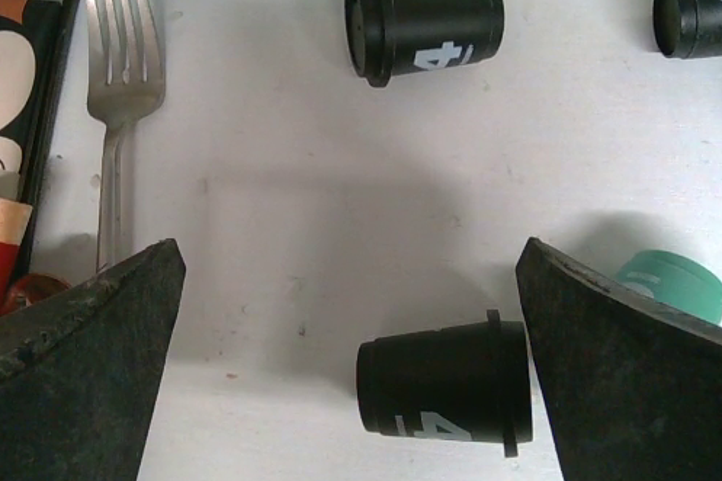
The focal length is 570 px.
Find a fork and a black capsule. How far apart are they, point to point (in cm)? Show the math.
Fork: at (121, 55), depth ≈ 19.5 cm
Black capsule: at (446, 387), depth ≈ 13.9 cm
Offset across the image ≈ 13.7 cm
Depth offset = 19.5 - 13.9 = 5.6 cm
Straight-line distance = sqrt(offset across the image^2 + depth offset^2) = sqrt(13.7^2 + 5.6^2) = 14.8 cm
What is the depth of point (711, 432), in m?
0.071
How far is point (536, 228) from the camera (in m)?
0.172
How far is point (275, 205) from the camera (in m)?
0.182
